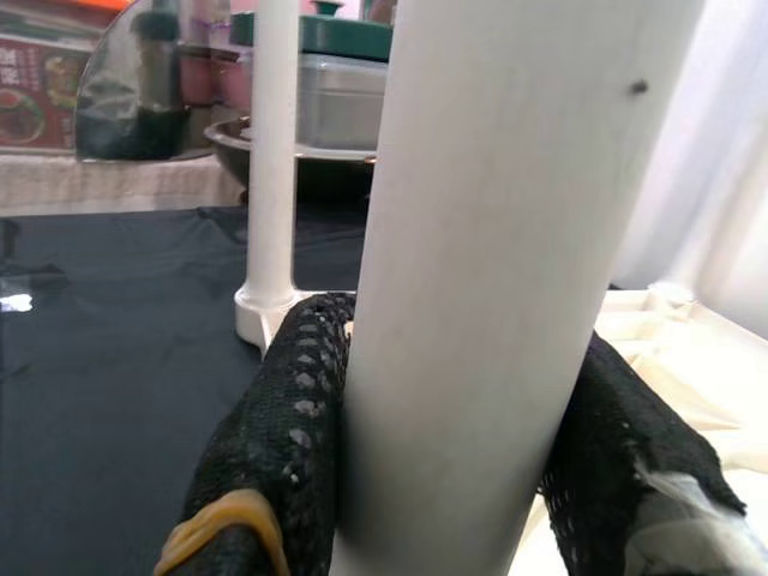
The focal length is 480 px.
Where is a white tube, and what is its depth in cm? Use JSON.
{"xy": [523, 107], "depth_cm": 5.3}
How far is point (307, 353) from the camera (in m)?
0.071
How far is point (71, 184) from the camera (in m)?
0.863
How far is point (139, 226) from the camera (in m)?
0.592
